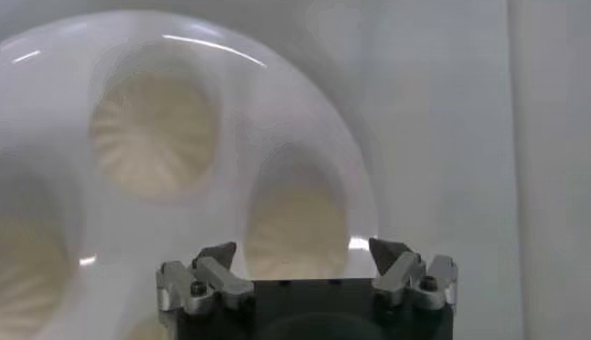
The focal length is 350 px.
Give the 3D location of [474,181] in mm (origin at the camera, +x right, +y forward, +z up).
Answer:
(171, 335, -11)

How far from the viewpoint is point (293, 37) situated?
0.290 meters

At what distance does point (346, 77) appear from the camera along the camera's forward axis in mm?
301

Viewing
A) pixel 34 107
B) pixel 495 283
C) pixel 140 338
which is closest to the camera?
pixel 34 107

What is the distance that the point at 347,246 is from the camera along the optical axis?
0.934 ft

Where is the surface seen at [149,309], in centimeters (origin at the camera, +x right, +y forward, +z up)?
(-10.5, 25.2, -10.0)

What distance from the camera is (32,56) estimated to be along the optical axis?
216mm

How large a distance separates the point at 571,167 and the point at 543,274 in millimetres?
107

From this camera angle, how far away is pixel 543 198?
0.332m

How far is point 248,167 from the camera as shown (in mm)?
271

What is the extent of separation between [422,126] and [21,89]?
0.999 feet

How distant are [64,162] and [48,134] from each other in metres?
0.020

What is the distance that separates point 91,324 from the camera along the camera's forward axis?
0.787 ft

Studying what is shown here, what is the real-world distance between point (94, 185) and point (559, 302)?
0.410m

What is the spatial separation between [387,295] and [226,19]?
0.230 meters

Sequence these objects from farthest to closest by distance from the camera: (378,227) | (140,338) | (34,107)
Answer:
1. (378,227)
2. (140,338)
3. (34,107)

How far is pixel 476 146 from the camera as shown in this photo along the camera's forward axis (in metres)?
0.336

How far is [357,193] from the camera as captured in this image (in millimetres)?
282

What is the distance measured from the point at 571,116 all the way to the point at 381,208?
0.182m

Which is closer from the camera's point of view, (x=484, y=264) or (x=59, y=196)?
(x=59, y=196)

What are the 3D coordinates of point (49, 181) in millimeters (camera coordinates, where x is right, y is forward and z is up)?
(-165, 233, -8)

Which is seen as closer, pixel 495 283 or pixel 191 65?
pixel 191 65

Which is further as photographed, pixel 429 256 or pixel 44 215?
pixel 429 256
